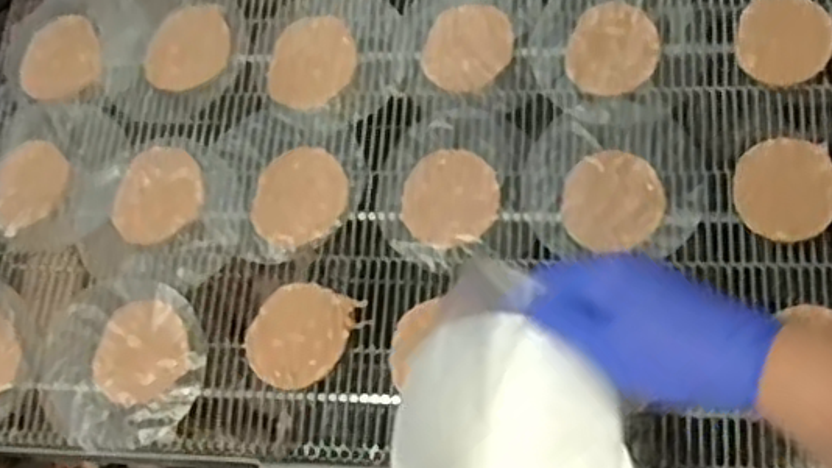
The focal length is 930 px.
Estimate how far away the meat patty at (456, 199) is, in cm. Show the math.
Endpoints: (400, 200), (500, 200)
True size ≈ 6.9 cm
Apparent size = 500 - 400 = 100 px
Depth = focal length × true size / apparent size = 930 × 6.9 / 100 = 64.2 cm
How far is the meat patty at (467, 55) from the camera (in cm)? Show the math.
Endpoints: (421, 50), (514, 50)
True size ≈ 6.9 cm
Apparent size = 514 - 421 = 93 px
Depth = focal length × true size / apparent size = 930 × 6.9 / 93 = 69.0 cm
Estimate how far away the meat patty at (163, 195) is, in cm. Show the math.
Endpoints: (156, 145), (156, 245)
True size ≈ 7.3 cm
Apparent size = 245 - 145 = 100 px
Depth = focal length × true size / apparent size = 930 × 7.3 / 100 = 67.9 cm
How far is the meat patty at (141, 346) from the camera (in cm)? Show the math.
Endpoints: (141, 299), (141, 405)
True size ≈ 7.2 cm
Apparent size = 405 - 299 = 106 px
Depth = focal length × true size / apparent size = 930 × 7.2 / 106 = 63.2 cm
